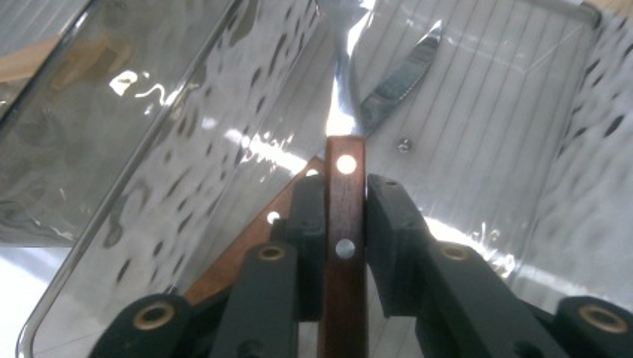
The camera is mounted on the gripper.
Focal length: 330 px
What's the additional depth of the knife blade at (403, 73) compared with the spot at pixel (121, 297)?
84 millimetres.
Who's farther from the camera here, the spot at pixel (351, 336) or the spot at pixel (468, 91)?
the spot at pixel (468, 91)
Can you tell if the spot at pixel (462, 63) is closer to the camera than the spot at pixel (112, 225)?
Nope
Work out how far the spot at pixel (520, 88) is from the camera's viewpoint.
Roughly 181 millimetres from the viewpoint.
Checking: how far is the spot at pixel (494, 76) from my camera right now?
182 millimetres, roughly.
